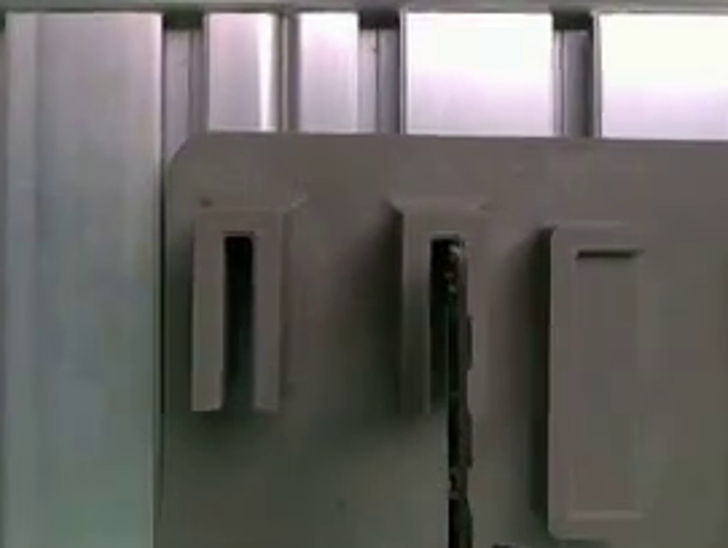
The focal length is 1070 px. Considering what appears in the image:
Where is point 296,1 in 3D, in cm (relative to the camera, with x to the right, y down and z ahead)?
(-1.3, -5.5, 21.1)

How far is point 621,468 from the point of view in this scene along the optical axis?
204mm

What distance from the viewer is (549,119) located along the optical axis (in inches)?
8.39

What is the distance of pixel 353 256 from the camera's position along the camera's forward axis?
0.685 feet

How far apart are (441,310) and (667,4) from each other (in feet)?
0.262

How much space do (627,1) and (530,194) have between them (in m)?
0.046

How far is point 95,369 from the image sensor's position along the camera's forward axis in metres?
0.214

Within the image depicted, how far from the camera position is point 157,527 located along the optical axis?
0.213 m

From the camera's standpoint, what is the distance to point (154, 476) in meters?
0.215

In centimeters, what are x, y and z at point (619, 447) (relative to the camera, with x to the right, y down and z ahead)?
(4.8, 3.3, 20.4)

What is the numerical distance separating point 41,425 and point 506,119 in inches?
4.35

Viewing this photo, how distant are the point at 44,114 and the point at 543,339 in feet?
0.354

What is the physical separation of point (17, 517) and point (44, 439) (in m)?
0.016

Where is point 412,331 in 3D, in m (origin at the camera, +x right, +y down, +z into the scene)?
(0.009, 0.011, 0.206)

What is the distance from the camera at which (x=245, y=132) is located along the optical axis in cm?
21.2

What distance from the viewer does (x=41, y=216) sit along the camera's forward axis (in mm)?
212

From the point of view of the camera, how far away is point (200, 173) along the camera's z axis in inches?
8.16

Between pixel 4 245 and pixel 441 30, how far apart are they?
0.319ft
